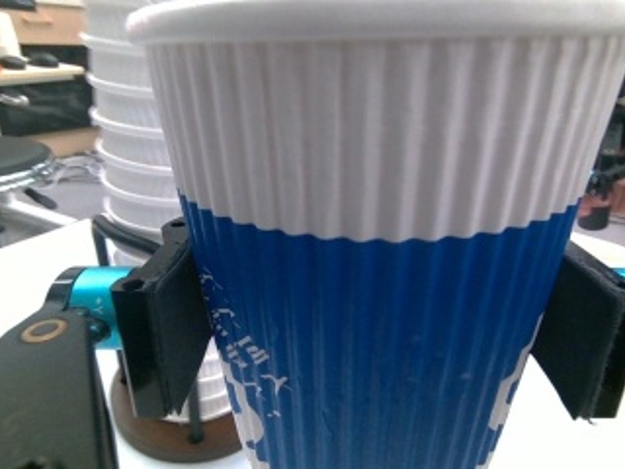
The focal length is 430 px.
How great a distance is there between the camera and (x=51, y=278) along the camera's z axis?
1.215 ft

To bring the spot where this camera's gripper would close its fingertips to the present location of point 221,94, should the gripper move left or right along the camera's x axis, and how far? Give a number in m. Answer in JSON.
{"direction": "left", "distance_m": 0.023}

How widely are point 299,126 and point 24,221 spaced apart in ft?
6.52

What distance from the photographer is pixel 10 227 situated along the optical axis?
1.65 metres

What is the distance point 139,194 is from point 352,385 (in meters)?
0.15

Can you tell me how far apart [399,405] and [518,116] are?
46 mm

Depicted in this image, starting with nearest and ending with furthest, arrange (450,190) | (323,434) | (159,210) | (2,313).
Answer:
(450,190) < (323,434) < (159,210) < (2,313)

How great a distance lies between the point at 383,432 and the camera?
7.1cm

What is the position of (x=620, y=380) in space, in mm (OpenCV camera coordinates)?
(54, 26, 73)

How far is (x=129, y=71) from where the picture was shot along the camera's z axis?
0.16 meters

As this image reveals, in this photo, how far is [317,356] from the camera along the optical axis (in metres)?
0.06

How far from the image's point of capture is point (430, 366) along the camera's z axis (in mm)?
63

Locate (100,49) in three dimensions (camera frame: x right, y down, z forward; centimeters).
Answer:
(-8.1, -7.1, 16.3)

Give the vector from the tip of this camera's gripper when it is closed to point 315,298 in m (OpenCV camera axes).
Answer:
(-0.012, 0.001, -0.054)

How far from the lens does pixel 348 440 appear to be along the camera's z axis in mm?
73

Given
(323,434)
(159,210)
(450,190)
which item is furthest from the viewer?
(159,210)

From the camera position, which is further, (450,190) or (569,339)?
(569,339)

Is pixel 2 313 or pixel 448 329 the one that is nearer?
pixel 448 329

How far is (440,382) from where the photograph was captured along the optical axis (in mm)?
65

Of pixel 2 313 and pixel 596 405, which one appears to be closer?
pixel 596 405

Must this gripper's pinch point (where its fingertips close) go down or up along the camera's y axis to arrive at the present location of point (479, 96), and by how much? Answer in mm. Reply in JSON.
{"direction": "up", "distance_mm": 22}

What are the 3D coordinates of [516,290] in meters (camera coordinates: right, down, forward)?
(0.030, 0.008, 0.061)

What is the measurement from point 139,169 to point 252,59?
14.5 centimetres

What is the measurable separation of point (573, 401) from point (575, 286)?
0.02m

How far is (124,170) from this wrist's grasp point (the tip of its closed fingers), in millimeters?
118

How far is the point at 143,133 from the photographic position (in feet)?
0.55

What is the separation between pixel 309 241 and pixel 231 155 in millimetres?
15
